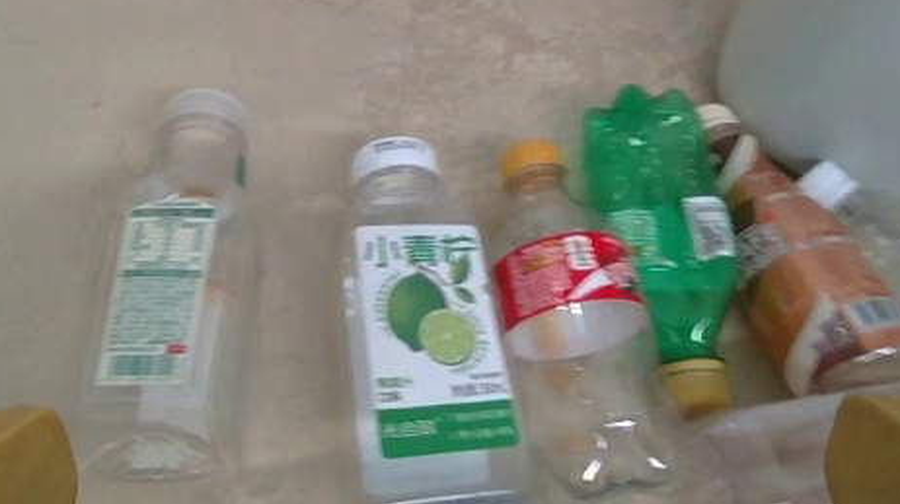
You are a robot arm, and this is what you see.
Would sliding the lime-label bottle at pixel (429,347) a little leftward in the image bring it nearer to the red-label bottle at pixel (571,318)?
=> No
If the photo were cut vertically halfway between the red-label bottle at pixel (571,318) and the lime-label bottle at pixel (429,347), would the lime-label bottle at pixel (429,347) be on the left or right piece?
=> Left
